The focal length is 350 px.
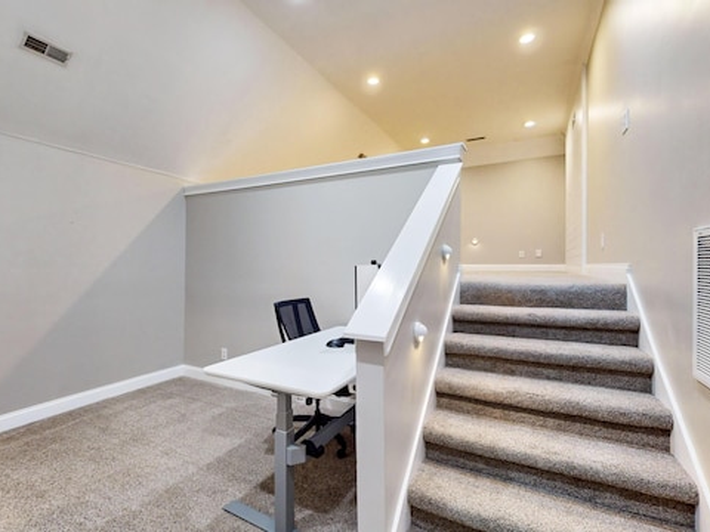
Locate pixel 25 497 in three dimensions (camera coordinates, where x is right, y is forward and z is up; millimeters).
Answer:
(-1776, 1843, -1248)

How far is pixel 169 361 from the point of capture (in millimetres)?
3723

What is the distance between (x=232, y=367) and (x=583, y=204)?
4.13 meters

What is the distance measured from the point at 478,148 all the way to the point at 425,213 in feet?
19.2

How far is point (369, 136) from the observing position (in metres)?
5.77

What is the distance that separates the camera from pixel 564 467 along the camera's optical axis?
1509mm

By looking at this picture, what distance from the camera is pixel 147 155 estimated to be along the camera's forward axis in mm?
3349

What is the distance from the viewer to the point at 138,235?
344 cm

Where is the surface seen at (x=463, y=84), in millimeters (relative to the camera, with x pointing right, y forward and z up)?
(1356, 4510, 2275)

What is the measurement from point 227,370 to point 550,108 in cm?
581

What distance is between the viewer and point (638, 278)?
2.14m

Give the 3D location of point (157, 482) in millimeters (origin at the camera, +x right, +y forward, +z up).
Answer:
(-1134, 1988, -1241)

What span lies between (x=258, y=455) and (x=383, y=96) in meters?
4.45

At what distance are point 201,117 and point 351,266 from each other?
2.06 m

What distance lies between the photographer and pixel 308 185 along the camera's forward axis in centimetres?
318

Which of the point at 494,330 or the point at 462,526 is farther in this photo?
the point at 494,330

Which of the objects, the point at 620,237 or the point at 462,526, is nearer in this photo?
the point at 462,526

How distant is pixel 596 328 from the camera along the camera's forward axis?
6.97 feet

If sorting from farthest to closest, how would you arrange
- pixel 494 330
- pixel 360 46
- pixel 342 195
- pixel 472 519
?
pixel 360 46 > pixel 342 195 > pixel 494 330 > pixel 472 519

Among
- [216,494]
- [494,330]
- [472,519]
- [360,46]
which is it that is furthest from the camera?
[360,46]

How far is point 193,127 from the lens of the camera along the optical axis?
3.39m

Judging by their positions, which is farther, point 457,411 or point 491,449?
point 457,411

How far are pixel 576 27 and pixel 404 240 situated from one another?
3.30 meters
